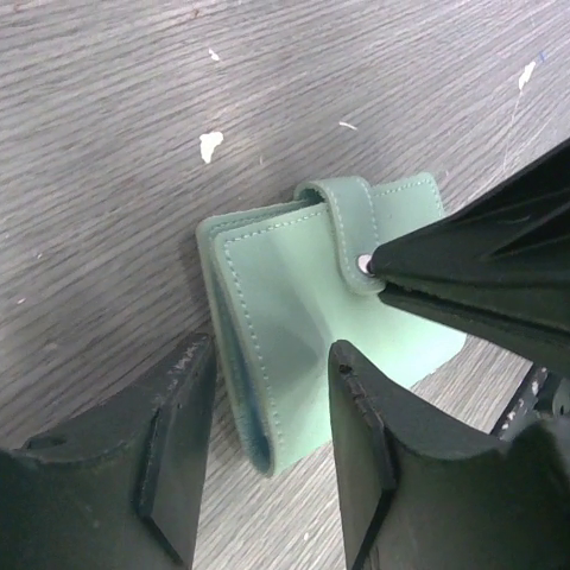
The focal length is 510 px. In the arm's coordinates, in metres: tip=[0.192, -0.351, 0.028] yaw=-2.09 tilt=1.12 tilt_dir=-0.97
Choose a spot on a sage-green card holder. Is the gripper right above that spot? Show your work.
Sage-green card holder: at (290, 285)
Where the gripper would land: (269, 349)
Offset right in the picture ≈ 0.005 m
Offset up in the picture ≈ 0.019 m
Picture right, in the arm's axes = (cos(yaw), sin(yaw)) = (cos(-2.09), sin(-2.09)) = (-0.496, -0.868)
Picture up, in the arm's axes = (-sin(yaw), cos(yaw)) = (0.868, -0.496)
Move = offset right · picture right + offset up · picture up = 0.005 · (-0.496, -0.868) + 0.019 · (0.868, -0.496) = (0.014, -0.014) m
Target = tip + move = (0.192, -0.351) + (0.014, -0.014) = (0.206, -0.365) m
Length of the move = √(0.014² + (-0.014)²) = 0.01980 m
Lined up (within 0.02 m)? 0.01980 < 0.02, so yes
